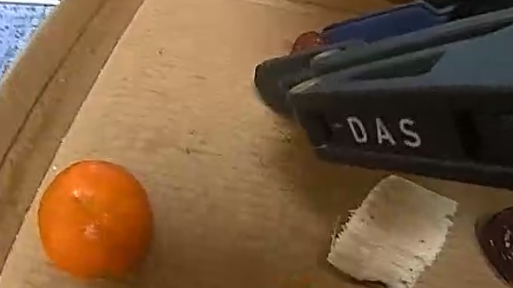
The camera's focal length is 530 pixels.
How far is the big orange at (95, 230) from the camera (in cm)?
14.4
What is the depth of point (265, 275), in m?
0.157
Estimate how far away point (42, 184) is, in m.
0.164
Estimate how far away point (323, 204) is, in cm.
17.3
